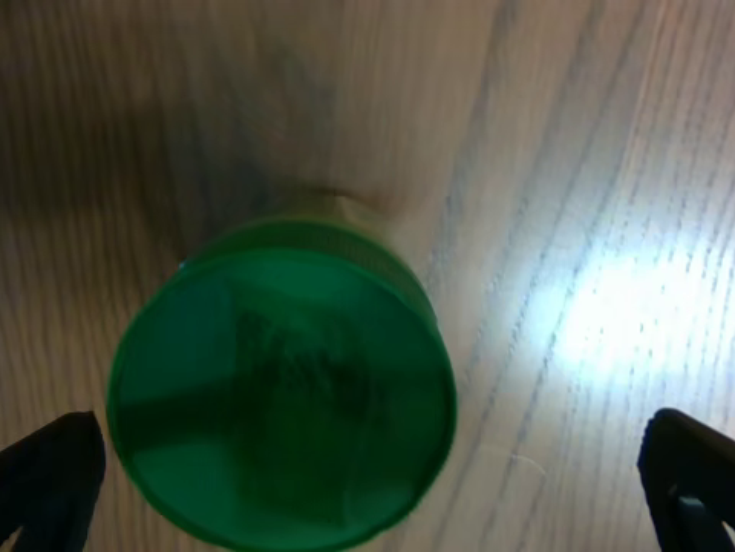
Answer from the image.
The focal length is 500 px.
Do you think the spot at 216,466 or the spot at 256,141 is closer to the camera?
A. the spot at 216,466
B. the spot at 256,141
A. the spot at 216,466
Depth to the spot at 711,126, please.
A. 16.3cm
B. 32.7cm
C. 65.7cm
A. 16.3cm
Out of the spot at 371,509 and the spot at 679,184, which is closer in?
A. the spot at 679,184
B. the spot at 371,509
B. the spot at 371,509
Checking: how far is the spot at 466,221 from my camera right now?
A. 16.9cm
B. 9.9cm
A. 16.9cm
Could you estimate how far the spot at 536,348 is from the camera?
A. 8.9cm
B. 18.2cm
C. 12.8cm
B. 18.2cm
